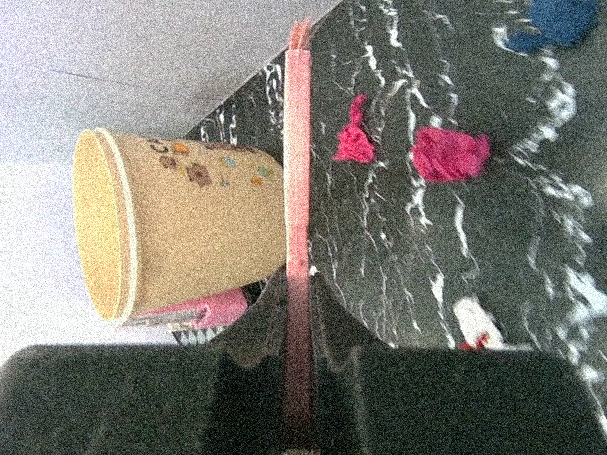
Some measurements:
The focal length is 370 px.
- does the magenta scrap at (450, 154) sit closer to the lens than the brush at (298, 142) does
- Nope.
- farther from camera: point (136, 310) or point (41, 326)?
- Point (41, 326).
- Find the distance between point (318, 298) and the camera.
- 0.113 m.
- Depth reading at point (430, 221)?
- 0.380 m.
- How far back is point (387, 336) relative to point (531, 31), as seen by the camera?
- 0.142 m.
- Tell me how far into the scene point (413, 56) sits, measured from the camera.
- 0.375 m.
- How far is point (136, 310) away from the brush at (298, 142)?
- 0.359 m.
